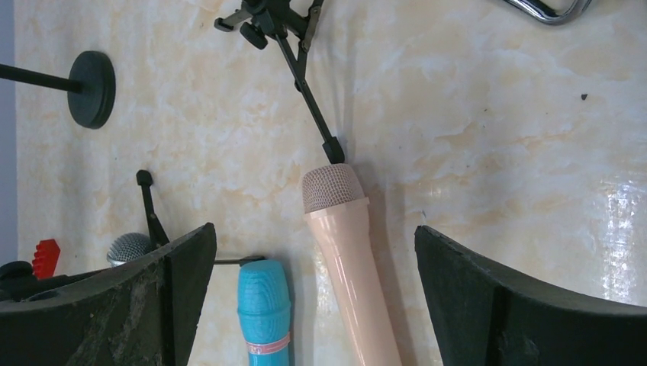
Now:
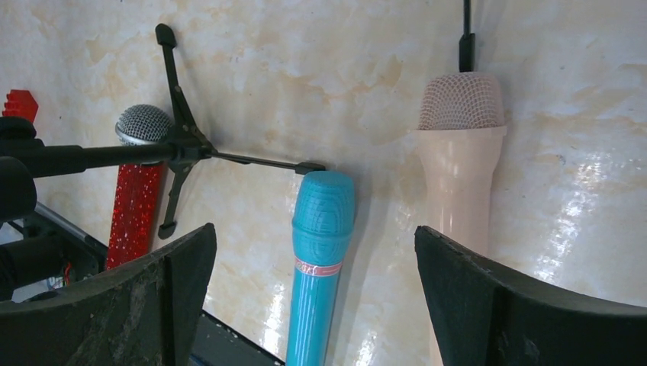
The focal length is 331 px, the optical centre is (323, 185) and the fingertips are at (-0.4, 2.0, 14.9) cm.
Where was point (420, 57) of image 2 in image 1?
[309, 159]
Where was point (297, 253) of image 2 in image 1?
[245, 336]
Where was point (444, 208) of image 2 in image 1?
[340, 272]
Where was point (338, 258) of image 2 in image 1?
[279, 334]
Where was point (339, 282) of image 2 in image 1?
[294, 360]
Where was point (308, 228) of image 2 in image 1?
[248, 311]
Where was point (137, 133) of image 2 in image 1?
[122, 257]
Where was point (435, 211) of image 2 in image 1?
[335, 276]
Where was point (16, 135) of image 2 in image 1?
[17, 274]
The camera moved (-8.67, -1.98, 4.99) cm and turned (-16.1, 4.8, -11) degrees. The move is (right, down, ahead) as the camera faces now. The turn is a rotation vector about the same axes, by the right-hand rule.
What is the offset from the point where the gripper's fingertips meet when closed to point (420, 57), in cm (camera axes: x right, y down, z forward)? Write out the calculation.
Match in image 1: (309, 159)
Lens distortion: small
Without the rotation = (309, 159) rotated by (16.1, -4.8, 11) degrees = (294, 55)
Parallax in x = 294 - 420 = -126 px
Pixels from centre = 294 - 323 = -29 px
Depth = (focal length × move right - pixels from centre × move ahead) / parallax = (331 × (-8.67) - (-29) × 4.99) / (-126) = (-2869.77 - (-144.71)) / (-126) = -2725.06 / (-126) = 21.6 cm
Right of the camera = (x - centre x) × depth / focal length = (420 - 323) × 21.6 / 331 = 6.3 cm
Down from the camera = (y - centre y) × depth / focal length = (57 - 185) × 21.6 / 331 = -8.4 cm
Offset = (right, down, depth) - fingertips = (6.3, -8.4, 21.6) - (-0.4, 2.0, 14.9) = (6.7, -10.4, 6.7) cm
Between the fingers? no
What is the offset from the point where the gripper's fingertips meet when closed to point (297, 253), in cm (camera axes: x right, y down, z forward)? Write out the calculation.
Match in image 1: (245, 336)
Lens distortion: small
Without the rotation = (245, 336) rotated by (16.1, -4.8, 11) degrees = (205, 218)
Parallax in x = 205 - 297 = -92 px
Pixels from centre = 205 - 323 = -118 px
Depth = (focal length × move right - pixels from centre × move ahead) / parallax = (331 × (-8.67) - (-118) × 4.99) / (-92) = (-2869.77 - (-588.82)) / (-92) = -2280.95 / (-92) = 24.8 cm
Right of the camera = (x - centre x) × depth / focal length = (297 - 323) × 24.8 / 331 = -1.9 cm
Down from the camera = (y - centre y) × depth / focal length = (253 - 185) × 24.8 / 331 = 5.1 cm
Offset = (right, down, depth) - fingertips = (-1.9, 5.1, 24.8) - (-0.4, 2.0, 14.9) = (-1.5, 3.1, 9.9) cm
Between the fingers? no
